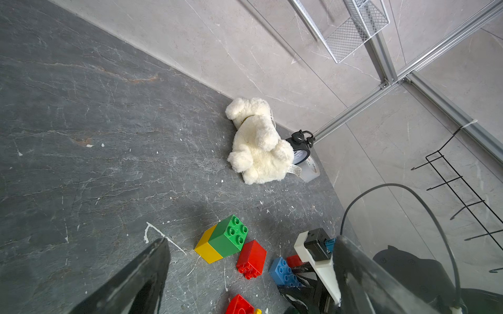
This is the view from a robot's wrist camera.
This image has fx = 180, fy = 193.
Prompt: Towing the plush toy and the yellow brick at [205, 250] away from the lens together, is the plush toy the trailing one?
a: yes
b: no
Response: b

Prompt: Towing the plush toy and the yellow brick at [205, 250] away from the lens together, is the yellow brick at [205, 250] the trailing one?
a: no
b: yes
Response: b

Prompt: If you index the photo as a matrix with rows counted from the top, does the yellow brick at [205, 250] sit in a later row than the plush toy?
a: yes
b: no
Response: a

